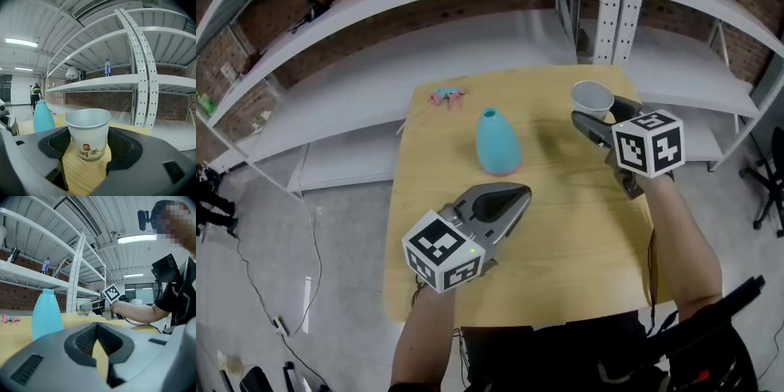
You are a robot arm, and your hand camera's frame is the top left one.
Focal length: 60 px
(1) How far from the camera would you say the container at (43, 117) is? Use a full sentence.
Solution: From the lens, the container at (43, 117) is about 127 millimetres away.
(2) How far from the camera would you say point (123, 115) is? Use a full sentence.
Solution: From the lens, point (123, 115) is about 764 millimetres away.
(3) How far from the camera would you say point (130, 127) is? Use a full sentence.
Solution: From the lens, point (130, 127) is about 278 millimetres away.
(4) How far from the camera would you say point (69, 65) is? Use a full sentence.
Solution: From the lens, point (69, 65) is about 839 millimetres away.
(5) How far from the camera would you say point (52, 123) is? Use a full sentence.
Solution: From the lens, point (52, 123) is about 151 millimetres away.
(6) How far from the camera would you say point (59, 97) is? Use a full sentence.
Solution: From the lens, point (59, 97) is about 1968 millimetres away.
